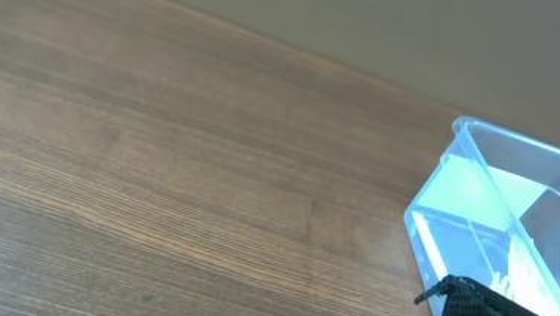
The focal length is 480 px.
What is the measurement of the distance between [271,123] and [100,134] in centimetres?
17.0

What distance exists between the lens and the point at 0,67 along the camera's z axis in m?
0.366

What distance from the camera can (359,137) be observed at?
0.516m

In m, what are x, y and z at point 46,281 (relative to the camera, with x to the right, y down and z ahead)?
(-0.129, 0.068, 0.254)

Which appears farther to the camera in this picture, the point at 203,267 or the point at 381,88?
the point at 381,88

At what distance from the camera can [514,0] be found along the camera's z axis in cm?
57.4

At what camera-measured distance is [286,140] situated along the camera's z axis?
0.457 metres

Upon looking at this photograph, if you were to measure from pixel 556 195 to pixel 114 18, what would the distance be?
0.451m

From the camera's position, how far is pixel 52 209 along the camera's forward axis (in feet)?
0.947

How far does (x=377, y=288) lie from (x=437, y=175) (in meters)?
0.105

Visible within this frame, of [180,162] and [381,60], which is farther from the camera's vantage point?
[381,60]

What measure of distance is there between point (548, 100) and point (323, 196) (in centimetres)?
41.1

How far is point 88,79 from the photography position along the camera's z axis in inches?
15.82

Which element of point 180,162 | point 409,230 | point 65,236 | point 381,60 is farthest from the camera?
point 381,60

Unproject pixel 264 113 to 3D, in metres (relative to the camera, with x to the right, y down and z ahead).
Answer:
(-0.017, -0.044, 0.475)

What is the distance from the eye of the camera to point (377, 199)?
0.442 m

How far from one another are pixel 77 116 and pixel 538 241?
1.309ft

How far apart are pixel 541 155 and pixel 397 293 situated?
16.3 centimetres

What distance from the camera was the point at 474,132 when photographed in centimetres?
39.2

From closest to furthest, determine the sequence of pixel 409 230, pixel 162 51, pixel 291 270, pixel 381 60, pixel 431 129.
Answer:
pixel 291 270 → pixel 409 230 → pixel 162 51 → pixel 431 129 → pixel 381 60

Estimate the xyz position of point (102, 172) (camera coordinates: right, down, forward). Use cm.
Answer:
(-12.6, 1.1, 33.0)

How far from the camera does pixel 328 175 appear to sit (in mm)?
440

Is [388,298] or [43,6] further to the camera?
[43,6]
